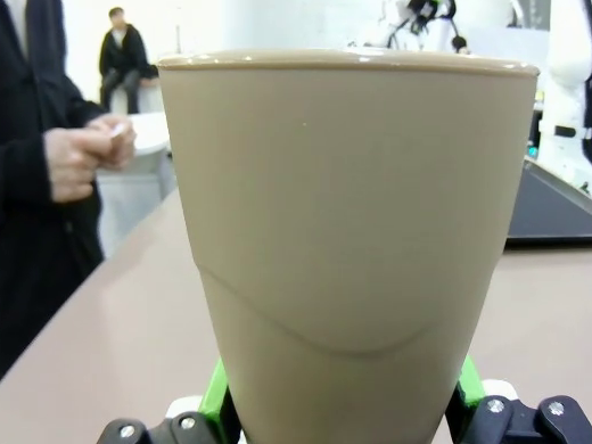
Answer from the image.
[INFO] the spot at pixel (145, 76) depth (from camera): 3505 mm
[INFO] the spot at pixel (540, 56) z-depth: 1860 mm
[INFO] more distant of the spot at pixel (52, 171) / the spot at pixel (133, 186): The spot at pixel (133, 186)
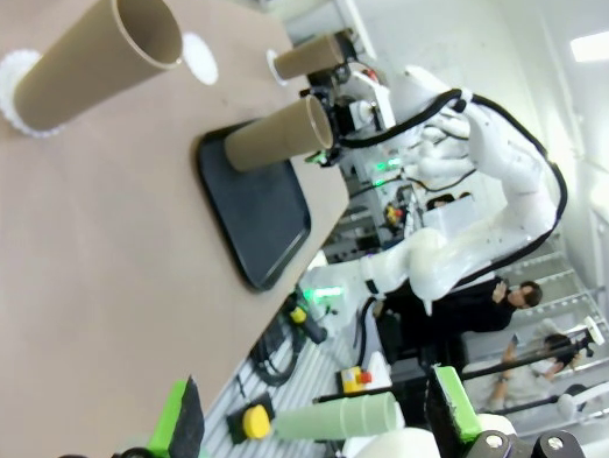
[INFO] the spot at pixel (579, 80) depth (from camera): 3131 mm
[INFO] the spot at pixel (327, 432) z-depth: 800 mm
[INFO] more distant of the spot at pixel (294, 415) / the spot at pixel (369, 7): The spot at pixel (369, 7)
